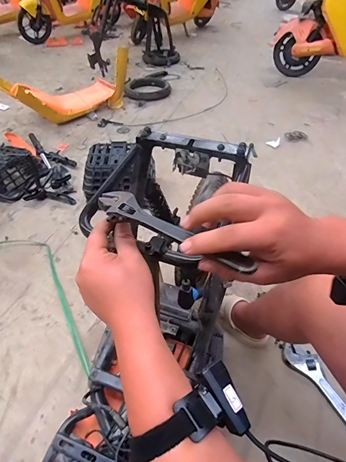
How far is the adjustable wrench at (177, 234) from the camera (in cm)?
32.1
